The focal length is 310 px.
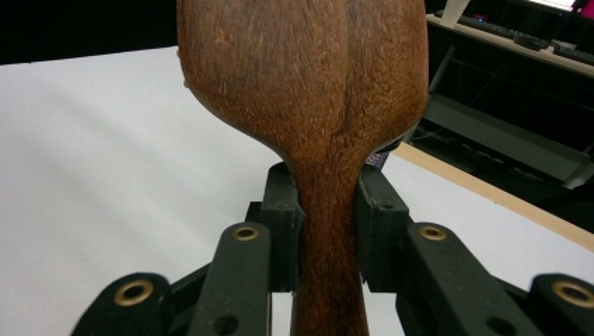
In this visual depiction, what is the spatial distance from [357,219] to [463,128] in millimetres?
1804

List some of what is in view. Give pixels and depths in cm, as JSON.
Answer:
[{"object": "brush", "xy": [308, 105], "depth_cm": 7.6}]

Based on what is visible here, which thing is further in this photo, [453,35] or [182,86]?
[453,35]

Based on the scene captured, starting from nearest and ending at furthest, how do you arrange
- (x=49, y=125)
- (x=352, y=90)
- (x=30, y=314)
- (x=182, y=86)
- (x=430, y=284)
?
(x=430, y=284)
(x=352, y=90)
(x=30, y=314)
(x=49, y=125)
(x=182, y=86)

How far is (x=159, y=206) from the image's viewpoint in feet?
0.89

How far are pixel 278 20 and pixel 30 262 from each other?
245 mm

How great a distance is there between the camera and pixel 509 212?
0.38 metres

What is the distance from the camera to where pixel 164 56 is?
54.2cm

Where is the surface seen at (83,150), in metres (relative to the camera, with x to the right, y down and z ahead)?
(-0.217, -0.017, 0.307)

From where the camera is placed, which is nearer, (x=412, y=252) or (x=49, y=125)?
(x=412, y=252)

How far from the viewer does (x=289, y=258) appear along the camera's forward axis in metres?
0.07

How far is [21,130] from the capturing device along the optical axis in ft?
1.02

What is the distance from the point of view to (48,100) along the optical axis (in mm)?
362

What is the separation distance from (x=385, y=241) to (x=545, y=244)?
38.4 cm

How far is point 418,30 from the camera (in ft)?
0.26

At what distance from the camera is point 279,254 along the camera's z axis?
72 mm

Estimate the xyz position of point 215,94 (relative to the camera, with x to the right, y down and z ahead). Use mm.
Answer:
(-20, -18, 76)

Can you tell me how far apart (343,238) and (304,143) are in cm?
2.8
